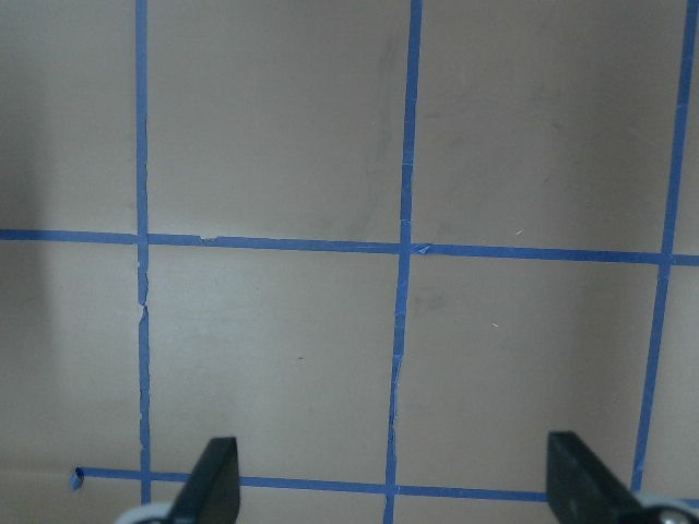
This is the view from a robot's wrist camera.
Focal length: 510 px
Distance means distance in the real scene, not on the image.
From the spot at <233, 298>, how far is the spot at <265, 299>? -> 3.1 cm
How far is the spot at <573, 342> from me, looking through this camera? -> 47.0 cm
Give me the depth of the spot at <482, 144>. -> 45.2 cm
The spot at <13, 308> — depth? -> 48.1 cm
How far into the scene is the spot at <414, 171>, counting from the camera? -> 45.7 cm
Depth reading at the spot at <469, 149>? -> 45.3 cm
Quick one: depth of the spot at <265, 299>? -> 47.4 cm
